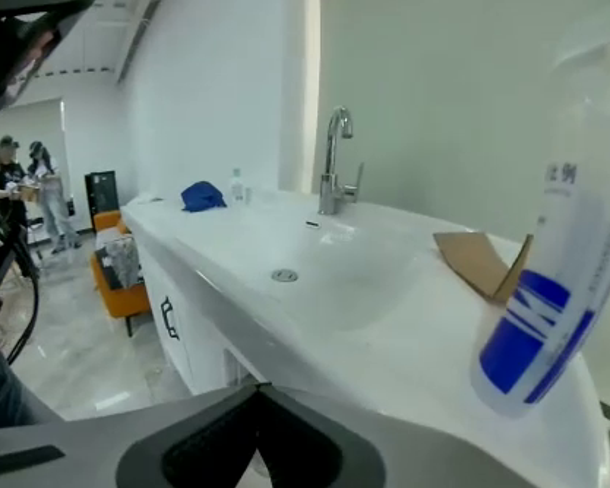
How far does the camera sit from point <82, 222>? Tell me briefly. Point <82, 222> is at a depth of 2.558 m.
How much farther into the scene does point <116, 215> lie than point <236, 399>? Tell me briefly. How much farther point <116, 215> is than point <236, 399> from the camera: 1.762 m.
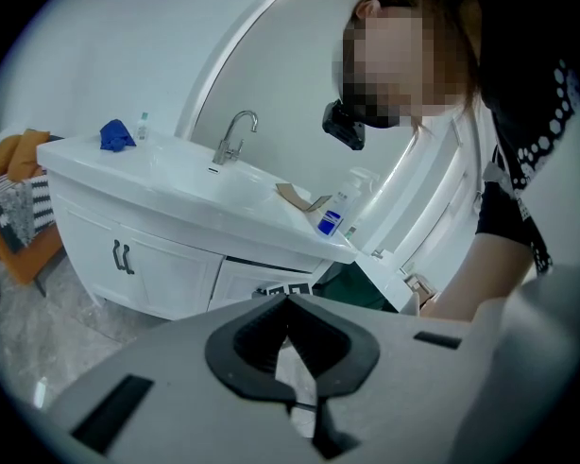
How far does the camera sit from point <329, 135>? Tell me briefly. Point <329, 135> is at a depth of 0.824 m.
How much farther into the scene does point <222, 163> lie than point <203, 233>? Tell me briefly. How much farther point <222, 163> is than point <203, 233> from the camera: 0.261 m.
